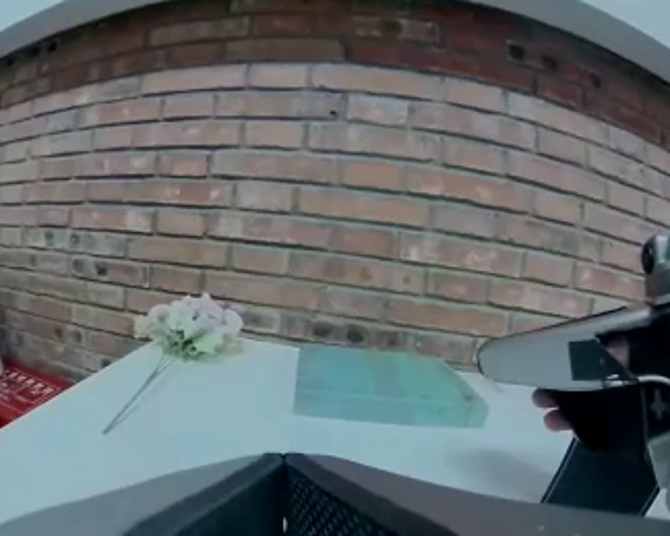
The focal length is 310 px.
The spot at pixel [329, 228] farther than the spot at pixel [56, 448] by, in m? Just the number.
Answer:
0.376
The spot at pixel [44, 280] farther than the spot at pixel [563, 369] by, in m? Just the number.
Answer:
0.445
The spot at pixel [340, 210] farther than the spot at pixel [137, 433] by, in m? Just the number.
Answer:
0.314
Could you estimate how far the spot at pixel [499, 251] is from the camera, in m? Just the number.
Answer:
0.563
